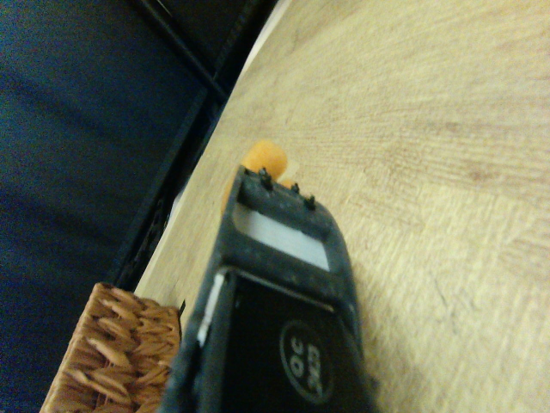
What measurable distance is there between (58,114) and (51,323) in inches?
18.37

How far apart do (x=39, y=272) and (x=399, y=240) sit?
27.30 inches

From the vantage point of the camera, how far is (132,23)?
1.968 ft

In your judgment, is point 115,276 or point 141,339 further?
point 115,276

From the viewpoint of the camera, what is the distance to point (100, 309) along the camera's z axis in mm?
198

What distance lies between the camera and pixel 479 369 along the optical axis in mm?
60

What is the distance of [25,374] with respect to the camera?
1.698 ft

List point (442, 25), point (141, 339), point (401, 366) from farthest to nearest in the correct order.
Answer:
point (141, 339), point (442, 25), point (401, 366)

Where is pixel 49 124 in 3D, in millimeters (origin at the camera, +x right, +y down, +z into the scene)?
(-432, -131, 547)

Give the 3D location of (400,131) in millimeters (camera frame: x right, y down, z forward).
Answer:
(81, -28, 125)

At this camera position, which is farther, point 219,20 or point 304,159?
point 219,20

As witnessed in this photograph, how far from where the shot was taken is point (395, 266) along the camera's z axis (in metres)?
0.093

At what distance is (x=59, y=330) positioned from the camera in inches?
21.78

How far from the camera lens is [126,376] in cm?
15.8

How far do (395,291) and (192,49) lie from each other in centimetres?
72.8

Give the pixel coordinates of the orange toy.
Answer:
(262, 162)

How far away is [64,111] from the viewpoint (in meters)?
0.559

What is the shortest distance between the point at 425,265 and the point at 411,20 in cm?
17.1
